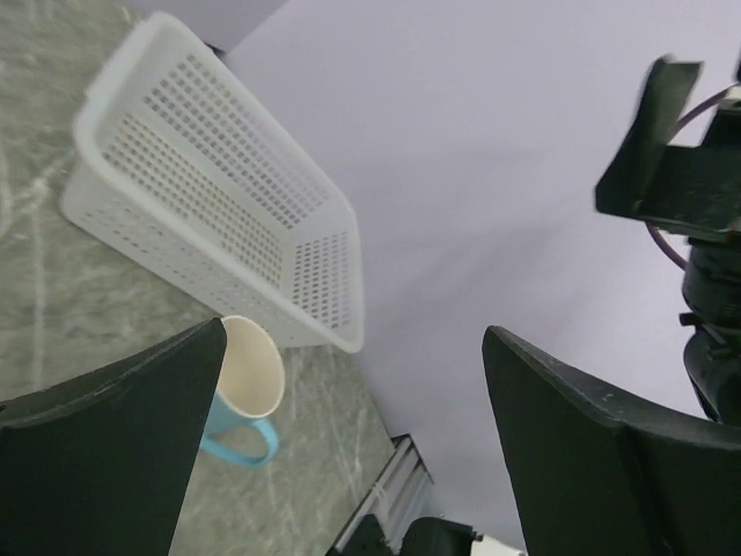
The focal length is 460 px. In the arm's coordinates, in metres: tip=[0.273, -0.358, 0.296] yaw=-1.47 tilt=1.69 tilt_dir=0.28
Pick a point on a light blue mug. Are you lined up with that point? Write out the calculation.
Light blue mug: pixel (250, 387)
Going straight down, the gripper lands: left of the image
Offset right in the image ≈ 0.117 m
Offset up in the image ≈ 0.143 m
Image right, in the arm's axes = (cos(yaw), sin(yaw)) = (cos(-1.47), sin(-1.47)) = (0.101, -0.995)
Image up, in the arm's axes = (-sin(yaw), cos(yaw)) = (0.995, 0.101)
Move = offset right · image right + offset up · image up = 0.117 · (0.101, -0.995) + 0.143 · (0.995, 0.101) = (0.154, -0.102) m
Target = tip + move = (0.273, -0.358) + (0.154, -0.102) = (0.427, -0.460) m
Length of the move = √(0.154² + (-0.102)²) = 0.185 m
Lined up (within 0.02 m)? 0.185 ≥ 0.02, so no
